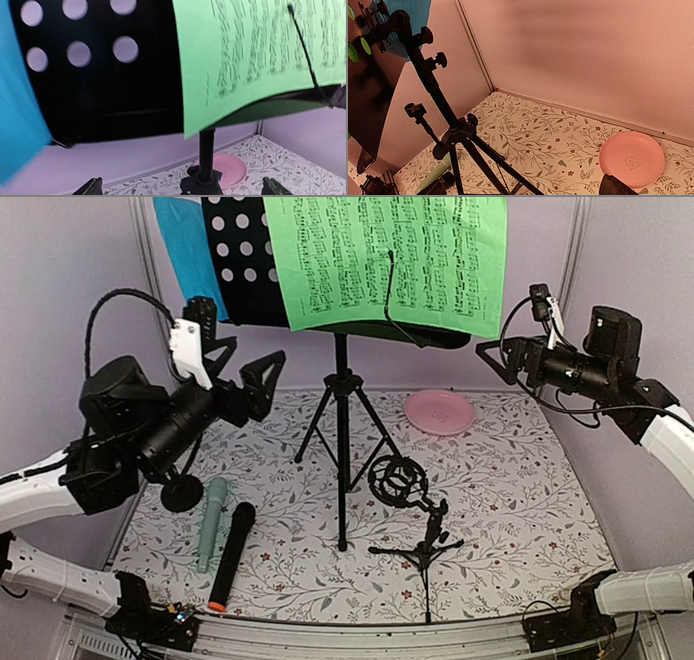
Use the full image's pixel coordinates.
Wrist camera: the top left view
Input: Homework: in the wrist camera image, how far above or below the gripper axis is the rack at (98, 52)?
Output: Up: 4.0 cm.
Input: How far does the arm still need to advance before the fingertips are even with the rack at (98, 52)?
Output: 10.4 cm.
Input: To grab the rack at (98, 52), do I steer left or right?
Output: Left.
